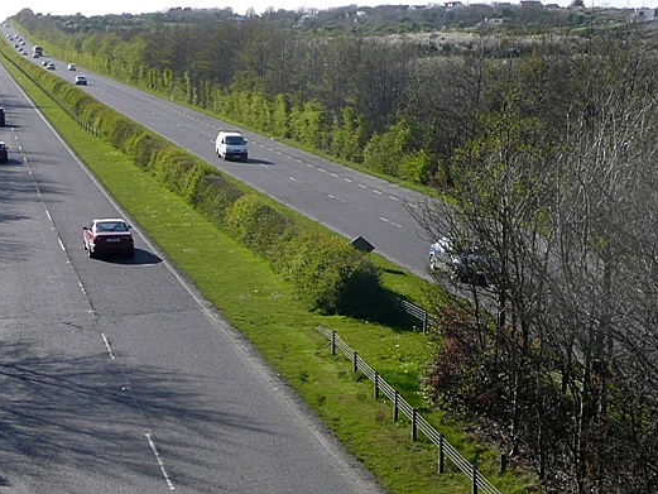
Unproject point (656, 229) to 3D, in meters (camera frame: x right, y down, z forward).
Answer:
(3.76, -0.20, 12.00)

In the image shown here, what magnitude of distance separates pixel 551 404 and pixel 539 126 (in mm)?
17800

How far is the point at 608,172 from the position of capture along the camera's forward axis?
13.9m

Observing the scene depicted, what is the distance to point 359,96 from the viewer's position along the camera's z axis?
62.2 metres

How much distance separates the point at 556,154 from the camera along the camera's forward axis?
1787 centimetres

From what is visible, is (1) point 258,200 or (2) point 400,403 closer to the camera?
(2) point 400,403

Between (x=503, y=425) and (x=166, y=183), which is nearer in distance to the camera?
(x=503, y=425)

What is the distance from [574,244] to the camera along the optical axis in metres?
14.2

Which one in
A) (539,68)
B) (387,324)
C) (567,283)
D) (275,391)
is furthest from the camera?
(539,68)

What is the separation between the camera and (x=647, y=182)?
45.9 ft

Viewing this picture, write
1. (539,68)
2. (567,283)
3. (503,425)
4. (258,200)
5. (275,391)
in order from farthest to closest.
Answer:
(539,68), (258,200), (275,391), (503,425), (567,283)

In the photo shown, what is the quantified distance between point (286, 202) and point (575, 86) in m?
12.9

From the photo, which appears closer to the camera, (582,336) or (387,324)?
(582,336)

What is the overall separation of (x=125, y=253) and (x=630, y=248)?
22.9 metres

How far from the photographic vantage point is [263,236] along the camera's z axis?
33.1 m

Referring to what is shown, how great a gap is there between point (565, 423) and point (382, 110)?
47.6m

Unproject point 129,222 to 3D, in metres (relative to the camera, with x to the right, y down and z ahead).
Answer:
(-7.60, -0.91, 39.92)

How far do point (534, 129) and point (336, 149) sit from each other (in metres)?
31.5

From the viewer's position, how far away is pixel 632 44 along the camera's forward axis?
45274 millimetres

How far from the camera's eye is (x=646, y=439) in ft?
40.4

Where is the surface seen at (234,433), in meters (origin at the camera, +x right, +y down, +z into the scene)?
(-1.63, 3.22, 18.03)

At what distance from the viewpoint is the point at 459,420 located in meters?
18.1

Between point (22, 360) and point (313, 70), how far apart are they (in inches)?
2034
